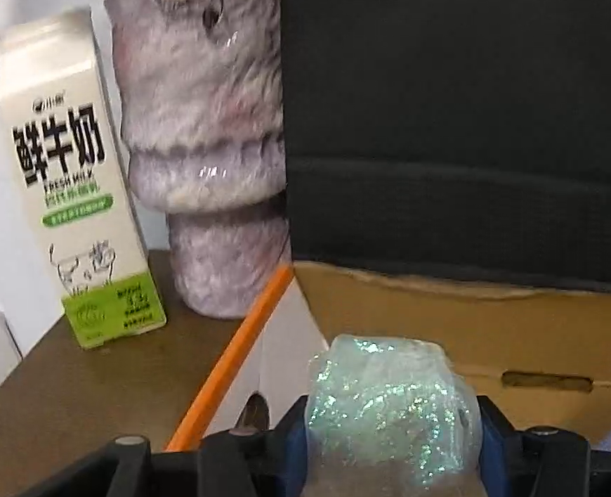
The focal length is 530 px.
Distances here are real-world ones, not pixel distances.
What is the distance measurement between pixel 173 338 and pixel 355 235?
0.161 metres

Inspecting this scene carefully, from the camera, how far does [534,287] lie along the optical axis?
0.884ft

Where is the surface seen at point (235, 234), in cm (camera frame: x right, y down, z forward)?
(-4.8, -1.0, 36.0)

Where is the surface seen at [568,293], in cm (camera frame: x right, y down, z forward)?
(14.4, 2.4, 26.2)

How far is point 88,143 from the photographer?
1.035 feet

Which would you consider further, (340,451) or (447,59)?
(447,59)

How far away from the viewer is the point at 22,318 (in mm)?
713

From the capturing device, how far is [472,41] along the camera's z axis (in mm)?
244

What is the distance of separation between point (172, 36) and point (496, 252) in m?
0.226

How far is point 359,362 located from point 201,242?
244mm

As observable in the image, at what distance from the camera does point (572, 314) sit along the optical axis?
0.266m

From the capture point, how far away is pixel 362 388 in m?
0.130

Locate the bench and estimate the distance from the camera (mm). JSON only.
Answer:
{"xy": [48, 395], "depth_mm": 336}

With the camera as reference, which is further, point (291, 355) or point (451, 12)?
point (291, 355)

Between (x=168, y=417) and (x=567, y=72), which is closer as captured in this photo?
(x=567, y=72)

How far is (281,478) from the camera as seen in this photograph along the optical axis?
0.097 meters

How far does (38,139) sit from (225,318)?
7.44 inches

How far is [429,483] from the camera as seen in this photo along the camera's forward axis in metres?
0.117
